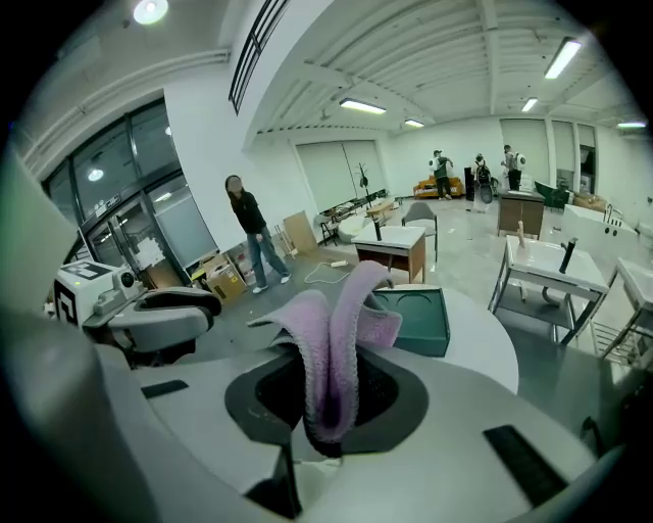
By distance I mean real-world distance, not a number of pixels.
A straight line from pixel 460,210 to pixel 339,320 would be 4.64 meters long.
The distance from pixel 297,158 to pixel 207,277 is 3.07 meters.
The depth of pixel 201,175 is 2.09 meters.
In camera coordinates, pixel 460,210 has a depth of 3.07 meters.
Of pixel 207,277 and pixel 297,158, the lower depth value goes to pixel 207,277.
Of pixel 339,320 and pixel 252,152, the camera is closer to pixel 339,320.
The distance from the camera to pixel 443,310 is 0.28 meters.
